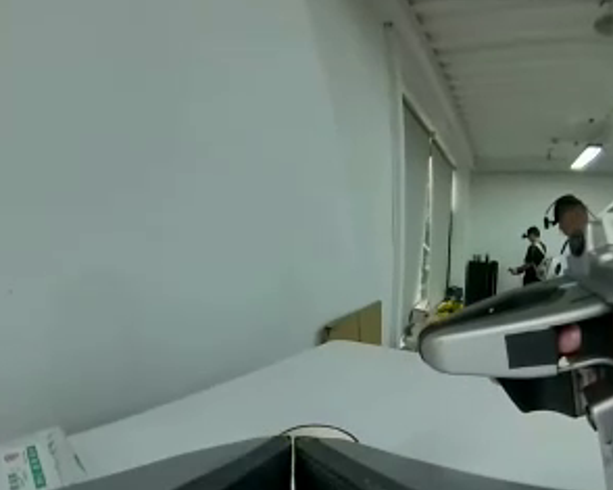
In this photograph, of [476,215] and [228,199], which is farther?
[476,215]

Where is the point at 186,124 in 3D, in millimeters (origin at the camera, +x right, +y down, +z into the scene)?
(-254, -268, 644)

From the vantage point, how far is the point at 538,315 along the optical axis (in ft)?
0.444

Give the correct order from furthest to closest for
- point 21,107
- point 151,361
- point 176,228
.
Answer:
point 176,228, point 151,361, point 21,107

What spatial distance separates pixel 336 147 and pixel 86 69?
88.7 centimetres

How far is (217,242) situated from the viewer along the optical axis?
0.714m

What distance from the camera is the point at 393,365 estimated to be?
2.127 feet

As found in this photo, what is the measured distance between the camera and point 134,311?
21.07 inches

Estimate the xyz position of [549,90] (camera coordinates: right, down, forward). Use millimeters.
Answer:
(2165, -1436, 2373)

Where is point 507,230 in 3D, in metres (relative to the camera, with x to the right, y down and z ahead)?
(2.769, -0.261, 4.010)

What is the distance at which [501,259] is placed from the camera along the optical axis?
401.2 cm

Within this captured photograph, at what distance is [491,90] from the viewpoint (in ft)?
8.613

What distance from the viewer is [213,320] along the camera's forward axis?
697 millimetres

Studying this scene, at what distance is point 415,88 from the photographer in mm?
2413

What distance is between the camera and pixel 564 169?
3.738 metres

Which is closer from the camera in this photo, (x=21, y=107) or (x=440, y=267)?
(x=21, y=107)

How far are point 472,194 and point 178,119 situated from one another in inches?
176.07

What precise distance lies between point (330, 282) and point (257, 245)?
41.4 cm

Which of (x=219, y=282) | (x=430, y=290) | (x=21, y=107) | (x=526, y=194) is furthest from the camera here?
(x=526, y=194)

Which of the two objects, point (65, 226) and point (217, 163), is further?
point (217, 163)

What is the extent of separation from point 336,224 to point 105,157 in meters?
0.837

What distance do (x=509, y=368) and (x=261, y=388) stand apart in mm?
491

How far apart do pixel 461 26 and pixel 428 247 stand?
202.2 centimetres
